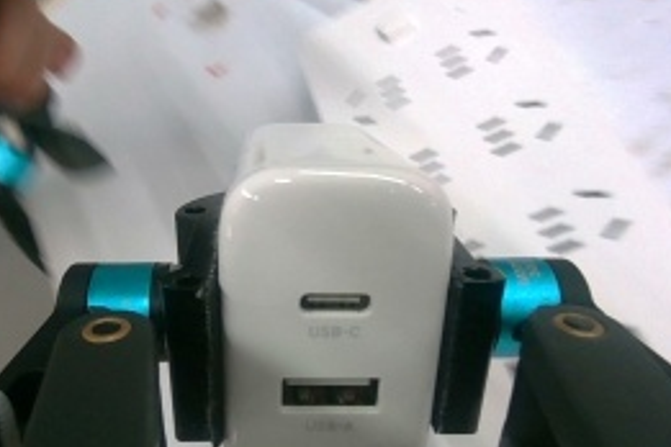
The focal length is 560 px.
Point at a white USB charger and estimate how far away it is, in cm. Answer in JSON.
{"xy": [325, 219], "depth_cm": 8.0}
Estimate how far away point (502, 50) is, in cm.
20.9
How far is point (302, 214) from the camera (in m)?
0.080
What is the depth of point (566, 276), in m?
0.092
